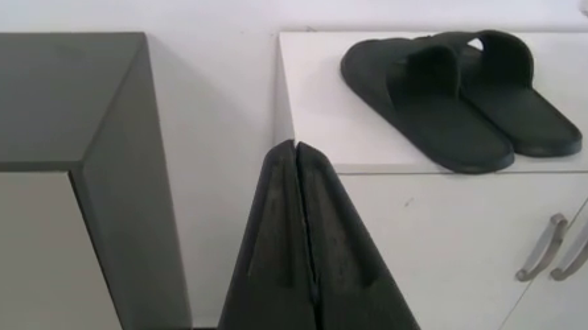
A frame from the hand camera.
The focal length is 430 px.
**Question:** What's the depth to the spot at x=323, y=1?
**Answer:** approx. 512 millimetres

**Question:** I want to know how far the spot at x=323, y=1 is from the spot at x=153, y=57.
**Answer:** approx. 215 millimetres

**Question:** How far into the scene is the spot at x=159, y=16, counting from the camera?
**Answer:** approx. 494 millimetres

